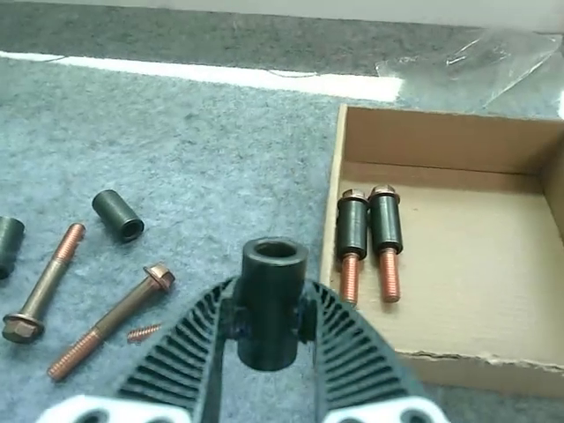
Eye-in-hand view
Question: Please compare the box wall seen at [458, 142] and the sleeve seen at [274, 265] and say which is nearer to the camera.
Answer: The sleeve.

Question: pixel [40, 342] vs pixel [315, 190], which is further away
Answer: Pixel [315, 190].

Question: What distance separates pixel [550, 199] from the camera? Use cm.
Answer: 26.3 cm.

